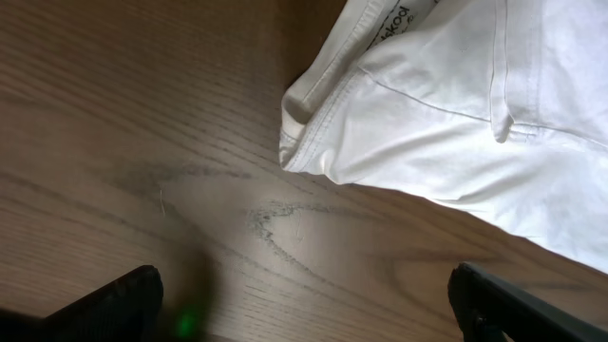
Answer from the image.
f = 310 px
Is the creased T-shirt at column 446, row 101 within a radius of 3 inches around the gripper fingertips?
no
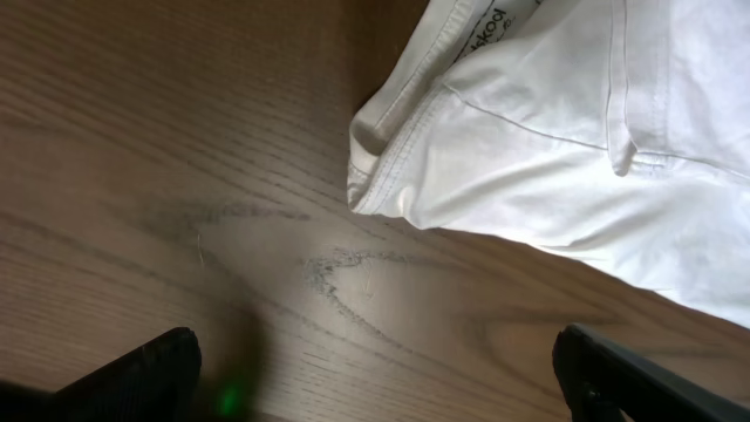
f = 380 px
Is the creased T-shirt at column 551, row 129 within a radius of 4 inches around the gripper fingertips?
no
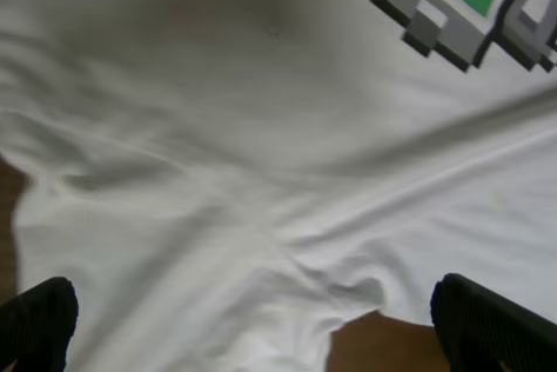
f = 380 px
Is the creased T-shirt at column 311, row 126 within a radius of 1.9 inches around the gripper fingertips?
no
